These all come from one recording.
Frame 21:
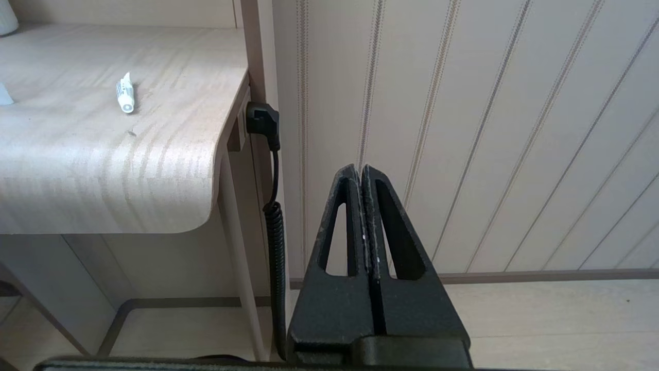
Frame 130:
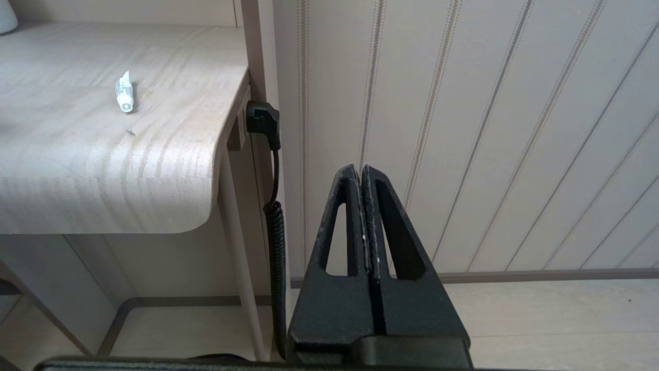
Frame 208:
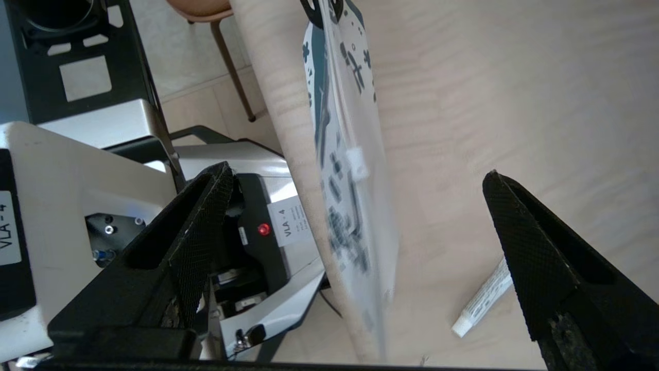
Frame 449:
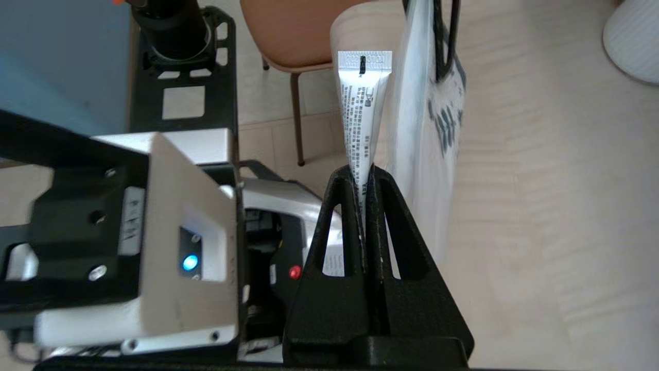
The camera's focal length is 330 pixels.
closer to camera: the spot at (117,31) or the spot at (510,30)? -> The spot at (510,30) is in front.
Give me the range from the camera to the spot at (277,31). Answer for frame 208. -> Around 28.4 centimetres.
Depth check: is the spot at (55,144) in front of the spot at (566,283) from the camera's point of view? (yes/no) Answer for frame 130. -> yes
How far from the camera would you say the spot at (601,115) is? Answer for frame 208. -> About 26.8 centimetres.
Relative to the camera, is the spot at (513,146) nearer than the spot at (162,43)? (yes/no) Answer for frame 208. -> yes
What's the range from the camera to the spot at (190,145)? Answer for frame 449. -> I'd estimate 46.7 centimetres.
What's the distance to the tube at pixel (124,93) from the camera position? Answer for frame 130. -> Close to 30.1 centimetres.
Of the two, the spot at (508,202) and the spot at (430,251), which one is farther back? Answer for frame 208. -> Probably the spot at (430,251).
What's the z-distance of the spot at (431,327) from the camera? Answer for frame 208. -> It's 24.5 centimetres away.
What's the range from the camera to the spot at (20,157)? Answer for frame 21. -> Somewhere near 25.2 centimetres.
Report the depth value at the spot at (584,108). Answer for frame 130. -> Estimated at 67.0 centimetres.
